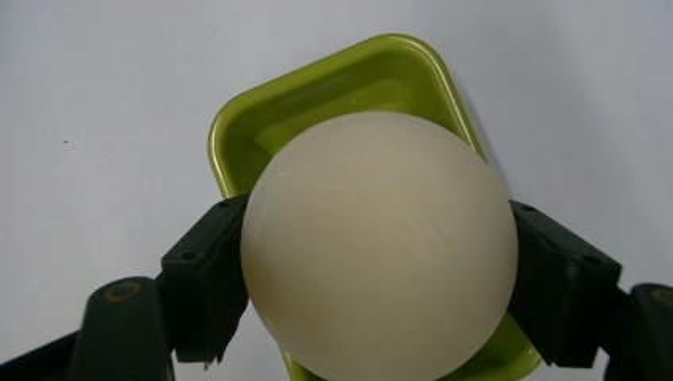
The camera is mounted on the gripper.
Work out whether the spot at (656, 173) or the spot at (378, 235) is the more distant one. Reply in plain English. Seen from the camera, of the spot at (656, 173) and the spot at (378, 235) the further one is the spot at (656, 173).
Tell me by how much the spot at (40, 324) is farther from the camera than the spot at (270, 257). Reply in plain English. The spot at (40, 324) is farther from the camera than the spot at (270, 257) by 9.6 cm.
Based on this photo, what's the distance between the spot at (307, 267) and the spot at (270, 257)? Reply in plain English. Measured in 3D, the distance from the spot at (307, 267) to the spot at (270, 257) is 0.8 cm.
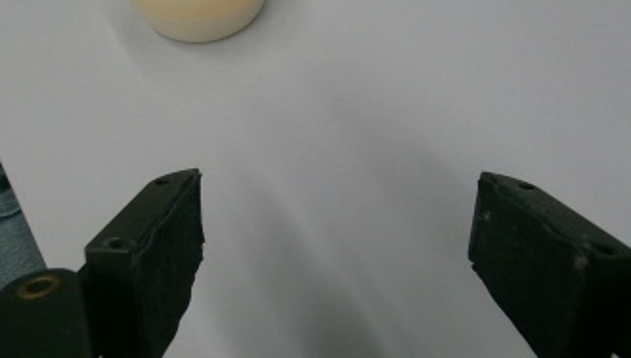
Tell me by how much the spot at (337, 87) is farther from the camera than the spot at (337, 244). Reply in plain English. The spot at (337, 87) is farther from the camera than the spot at (337, 244) by 2.5 cm.
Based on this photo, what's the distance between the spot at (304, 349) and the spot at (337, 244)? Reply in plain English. Measured in 3D, the distance from the spot at (304, 349) to the spot at (337, 244) is 3.6 cm.
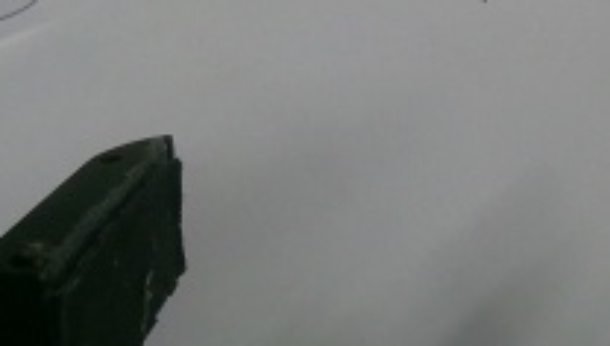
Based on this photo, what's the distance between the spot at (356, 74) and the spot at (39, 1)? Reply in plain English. Measured in 3D, the distance from the spot at (356, 74) to the spot at (39, 1) is 9.1 cm.
